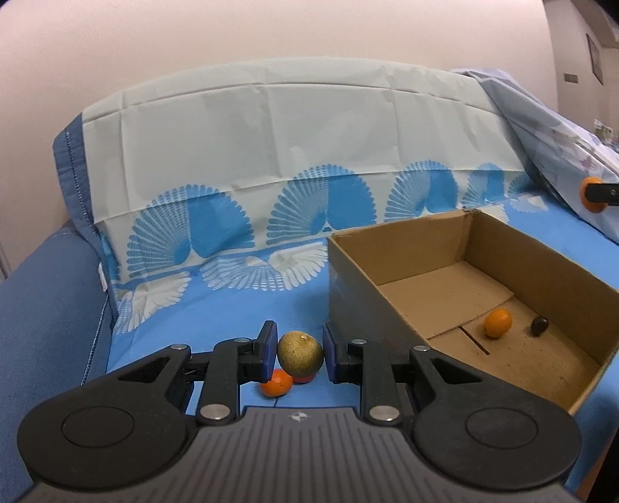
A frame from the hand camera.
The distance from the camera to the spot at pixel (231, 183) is 55.0 cm.
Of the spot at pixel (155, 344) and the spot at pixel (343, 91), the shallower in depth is the spot at pixel (155, 344).
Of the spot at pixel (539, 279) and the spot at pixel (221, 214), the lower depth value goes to the spot at pixel (539, 279).
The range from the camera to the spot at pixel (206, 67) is 48.9 cm.
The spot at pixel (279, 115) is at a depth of 55.0 cm.
